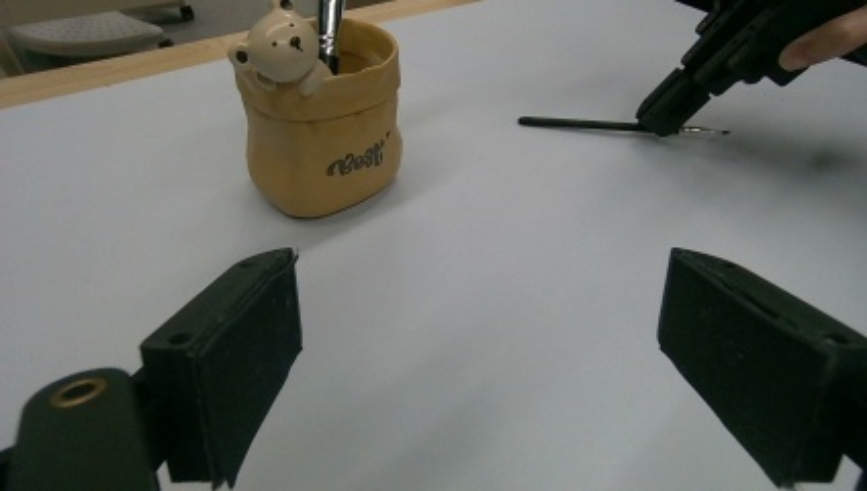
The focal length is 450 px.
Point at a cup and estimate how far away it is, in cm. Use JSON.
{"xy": [326, 134], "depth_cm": 20.6}
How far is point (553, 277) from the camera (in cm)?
22.5
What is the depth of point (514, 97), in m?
0.350
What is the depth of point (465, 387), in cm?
18.1
